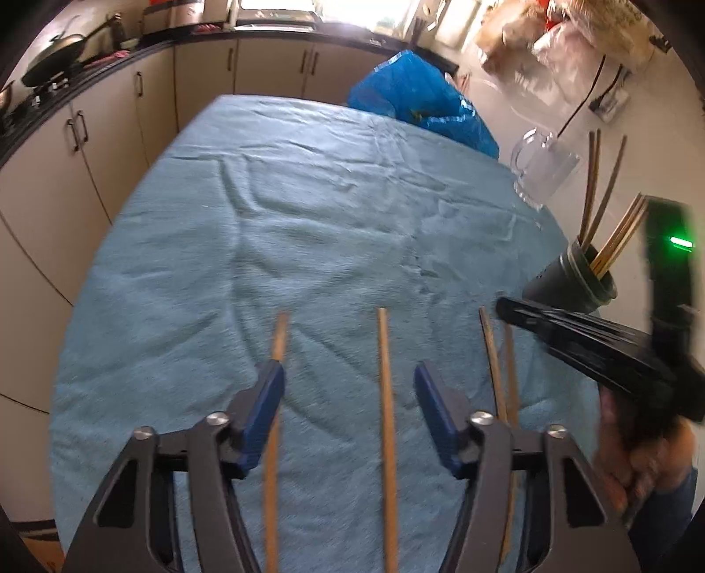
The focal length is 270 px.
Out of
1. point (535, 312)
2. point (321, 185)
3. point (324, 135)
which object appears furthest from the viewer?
point (324, 135)

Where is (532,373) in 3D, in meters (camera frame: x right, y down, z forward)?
(0.189, 0.081, 0.225)

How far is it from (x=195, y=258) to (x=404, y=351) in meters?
0.182

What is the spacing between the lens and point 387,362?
19.3cm

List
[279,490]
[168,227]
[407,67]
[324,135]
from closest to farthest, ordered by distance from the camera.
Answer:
[279,490] → [168,227] → [324,135] → [407,67]

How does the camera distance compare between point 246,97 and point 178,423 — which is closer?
point 178,423

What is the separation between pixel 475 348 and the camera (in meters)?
0.222

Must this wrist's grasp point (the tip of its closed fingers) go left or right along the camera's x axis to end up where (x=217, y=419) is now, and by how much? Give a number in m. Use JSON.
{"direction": "left", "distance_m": 0.040}

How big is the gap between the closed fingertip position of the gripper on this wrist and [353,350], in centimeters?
6.1

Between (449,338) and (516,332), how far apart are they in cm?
9.6

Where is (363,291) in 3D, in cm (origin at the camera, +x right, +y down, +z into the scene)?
(1.1, -0.3, 22.1)

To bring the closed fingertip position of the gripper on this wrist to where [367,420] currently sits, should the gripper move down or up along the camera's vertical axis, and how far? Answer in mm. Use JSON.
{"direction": "down", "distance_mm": 50}

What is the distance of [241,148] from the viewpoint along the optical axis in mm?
281

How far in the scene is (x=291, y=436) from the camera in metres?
0.150

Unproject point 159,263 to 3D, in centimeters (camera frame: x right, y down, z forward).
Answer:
(-15.5, -2.5, 18.0)

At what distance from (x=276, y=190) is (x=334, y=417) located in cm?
21.8

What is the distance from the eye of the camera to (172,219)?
8.03 inches

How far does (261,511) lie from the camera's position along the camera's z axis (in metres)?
0.118

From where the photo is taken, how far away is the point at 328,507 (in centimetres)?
13.0

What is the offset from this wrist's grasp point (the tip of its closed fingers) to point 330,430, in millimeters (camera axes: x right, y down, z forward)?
(-12, 52, 28)

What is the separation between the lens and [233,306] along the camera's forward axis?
0.602ft

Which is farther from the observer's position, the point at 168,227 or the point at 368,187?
the point at 368,187

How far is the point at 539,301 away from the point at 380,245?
19.1 cm

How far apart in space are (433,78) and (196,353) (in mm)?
826

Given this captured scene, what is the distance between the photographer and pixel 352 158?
322 mm

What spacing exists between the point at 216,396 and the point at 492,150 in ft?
2.697
